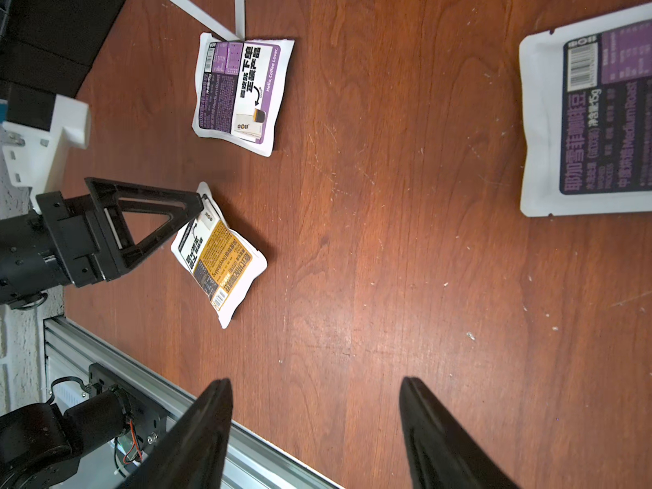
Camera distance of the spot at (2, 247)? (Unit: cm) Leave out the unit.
18.3

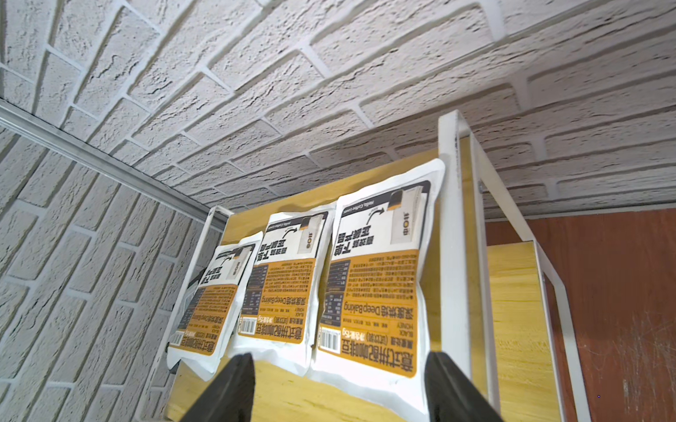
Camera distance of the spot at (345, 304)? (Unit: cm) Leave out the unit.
17.9

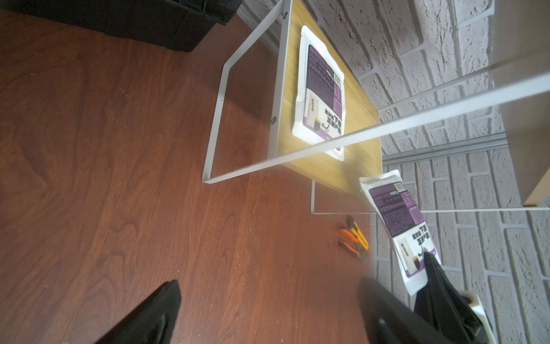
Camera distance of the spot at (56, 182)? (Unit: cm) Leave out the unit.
19.0

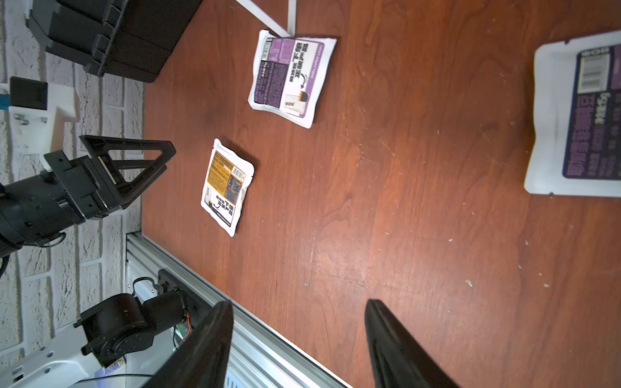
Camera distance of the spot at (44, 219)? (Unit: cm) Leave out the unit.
21.7

